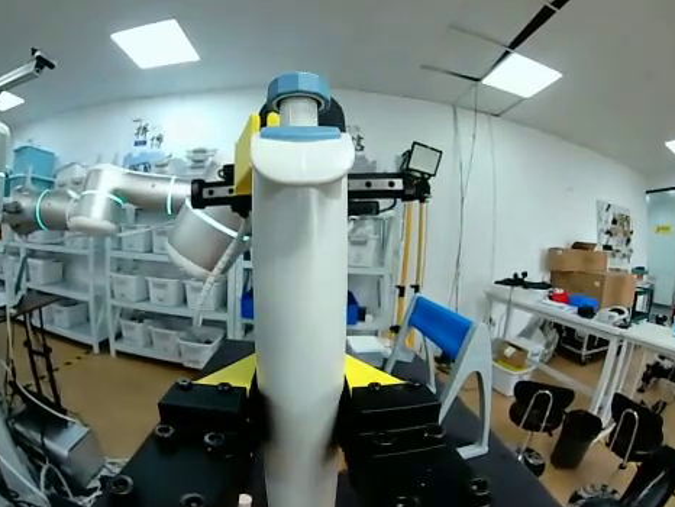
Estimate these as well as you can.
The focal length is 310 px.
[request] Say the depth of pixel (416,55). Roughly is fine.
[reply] 2.0 m
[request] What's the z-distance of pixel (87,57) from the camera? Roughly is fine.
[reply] 1.5 m
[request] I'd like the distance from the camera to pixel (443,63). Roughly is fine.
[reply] 2.1 m
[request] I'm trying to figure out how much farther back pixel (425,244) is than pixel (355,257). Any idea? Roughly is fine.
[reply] 0.4 m
